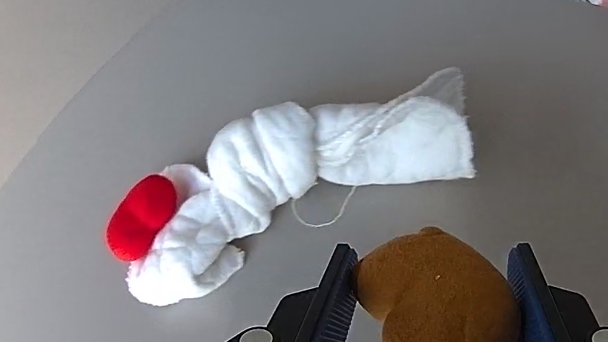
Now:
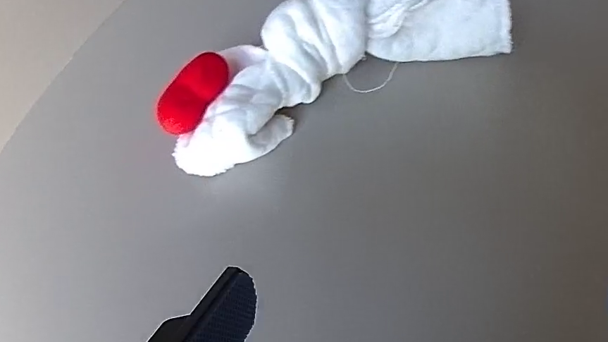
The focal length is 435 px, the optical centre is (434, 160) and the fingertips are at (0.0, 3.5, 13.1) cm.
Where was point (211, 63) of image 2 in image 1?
[158, 188]
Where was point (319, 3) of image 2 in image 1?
[263, 131]
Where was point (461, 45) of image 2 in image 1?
[419, 171]
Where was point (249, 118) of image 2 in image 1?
[194, 260]
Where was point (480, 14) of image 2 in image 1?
[439, 141]
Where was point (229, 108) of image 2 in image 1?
[175, 245]
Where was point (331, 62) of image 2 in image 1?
[279, 193]
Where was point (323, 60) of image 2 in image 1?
[271, 192]
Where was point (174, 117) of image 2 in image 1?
[123, 246]
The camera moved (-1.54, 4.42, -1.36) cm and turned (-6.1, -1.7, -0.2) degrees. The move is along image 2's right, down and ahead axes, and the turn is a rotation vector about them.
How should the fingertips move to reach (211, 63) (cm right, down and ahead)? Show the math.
Same point in image 1: (158, 188)
Lens distortion: too large to triangulate
Estimated depth ≈ 19.9 cm
Right of the camera ≈ -11.5 cm
Down from the camera ≈ -5.0 cm
Offset = (right, down, depth) − fingertips = (-11.5, -5.0, 19.9) − (0.0, 3.5, 13.1) = (-11.5, -8.5, 6.8) cm
If I closed now, would that point be between the fingertips? no
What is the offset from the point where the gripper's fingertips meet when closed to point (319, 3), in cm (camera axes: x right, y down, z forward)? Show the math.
Same point in image 1: (263, 131)
Lens distortion: too large to triangulate
Estimated depth ≈ 20.1 cm
Right of the camera ≈ -5.7 cm
Down from the camera ≈ -7.8 cm
Offset = (right, down, depth) − fingertips = (-5.7, -7.8, 20.1) − (0.0, 3.5, 13.1) = (-5.7, -11.3, 7.0) cm
If I closed now, would that point be between the fingertips? no
